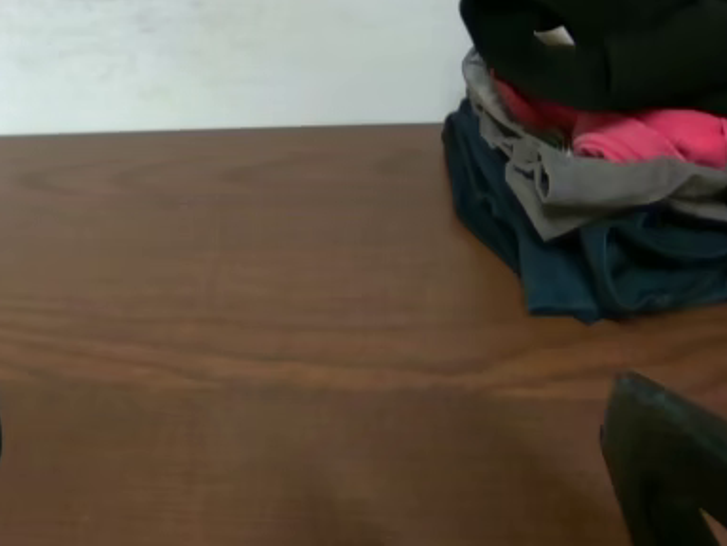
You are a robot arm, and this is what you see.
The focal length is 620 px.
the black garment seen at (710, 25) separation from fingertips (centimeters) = 35.4
